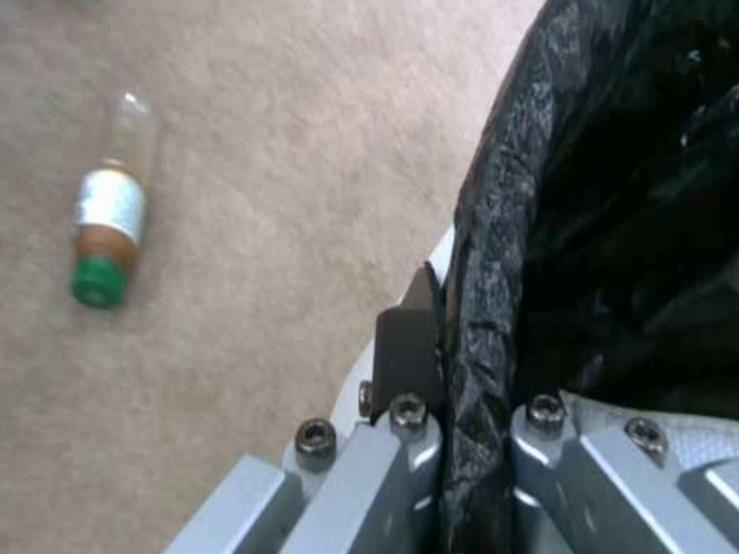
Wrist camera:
> Is the spot at pixel <610, 55> in excess of 220 millimeters from the lens? Answer yes or no.
No.
> So how far away from us is the small green-capped bottle at <109, 216> in this picture? Roughly is fine. Use a full sentence.
From where the picture was taken, the small green-capped bottle at <109, 216> is about 425 millimeters away.
> Can you tell how far the spot at pixel <179, 149> is from the camera? Roughly is fine. Use a full sentence.
The z-distance from the camera to the spot at pixel <179, 149> is 537 millimeters.
> Let me know the depth of the spot at pixel <33, 226>. Roughly is fine. Use a full sentence.
From the lens, the spot at pixel <33, 226> is about 451 millimeters away.
